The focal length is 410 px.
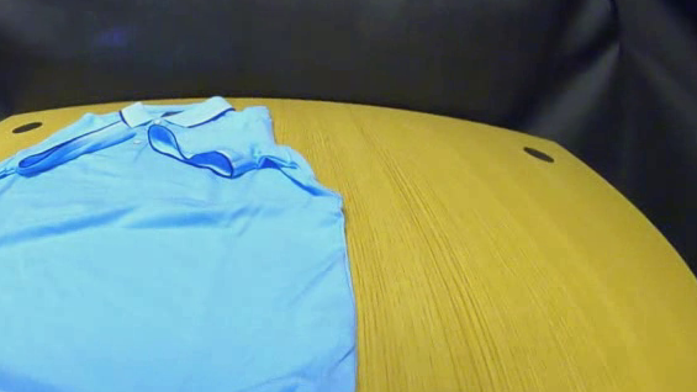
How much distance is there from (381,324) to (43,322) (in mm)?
187

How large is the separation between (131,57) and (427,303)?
63.8cm

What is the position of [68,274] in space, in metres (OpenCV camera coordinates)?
(-0.170, 0.049, 0.192)

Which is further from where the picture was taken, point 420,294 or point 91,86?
point 91,86

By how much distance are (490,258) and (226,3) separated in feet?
1.884

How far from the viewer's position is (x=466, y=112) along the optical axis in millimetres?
746

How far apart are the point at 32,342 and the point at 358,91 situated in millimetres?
655

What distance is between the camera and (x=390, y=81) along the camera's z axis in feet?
2.276

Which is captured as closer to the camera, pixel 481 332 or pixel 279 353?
pixel 279 353

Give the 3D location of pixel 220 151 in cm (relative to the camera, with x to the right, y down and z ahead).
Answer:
(-11.5, -5.0, 35.3)

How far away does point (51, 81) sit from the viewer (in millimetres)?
552

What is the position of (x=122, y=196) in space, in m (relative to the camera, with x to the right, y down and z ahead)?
(-0.184, -0.006, 0.289)

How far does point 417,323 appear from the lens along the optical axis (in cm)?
20.7

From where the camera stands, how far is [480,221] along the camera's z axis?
341 millimetres

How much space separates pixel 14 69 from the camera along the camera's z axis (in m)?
0.513

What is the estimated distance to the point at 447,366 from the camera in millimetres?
182

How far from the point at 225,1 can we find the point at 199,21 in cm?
6.0

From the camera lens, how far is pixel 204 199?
0.301 metres

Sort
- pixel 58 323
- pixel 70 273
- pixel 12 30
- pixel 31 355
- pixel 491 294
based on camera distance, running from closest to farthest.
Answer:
pixel 31 355
pixel 58 323
pixel 70 273
pixel 491 294
pixel 12 30

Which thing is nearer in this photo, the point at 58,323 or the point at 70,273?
the point at 58,323

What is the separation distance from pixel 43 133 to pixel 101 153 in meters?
0.191

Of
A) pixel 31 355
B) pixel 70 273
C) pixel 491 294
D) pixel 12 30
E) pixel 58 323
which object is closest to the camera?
pixel 31 355

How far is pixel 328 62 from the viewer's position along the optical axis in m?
0.657
